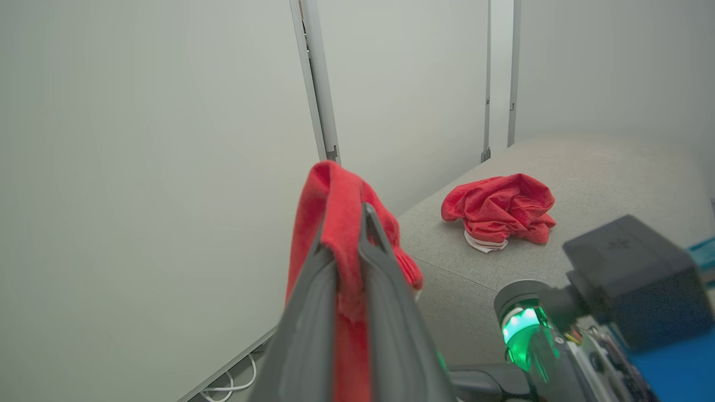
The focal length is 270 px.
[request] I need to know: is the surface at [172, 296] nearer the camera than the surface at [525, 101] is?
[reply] Yes.
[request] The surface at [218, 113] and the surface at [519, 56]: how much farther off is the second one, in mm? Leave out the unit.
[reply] 640
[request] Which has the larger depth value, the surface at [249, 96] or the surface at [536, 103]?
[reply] surface at [536, 103]
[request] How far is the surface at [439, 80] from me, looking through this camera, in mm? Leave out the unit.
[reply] 1110
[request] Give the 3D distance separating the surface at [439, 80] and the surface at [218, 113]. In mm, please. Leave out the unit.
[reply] 879
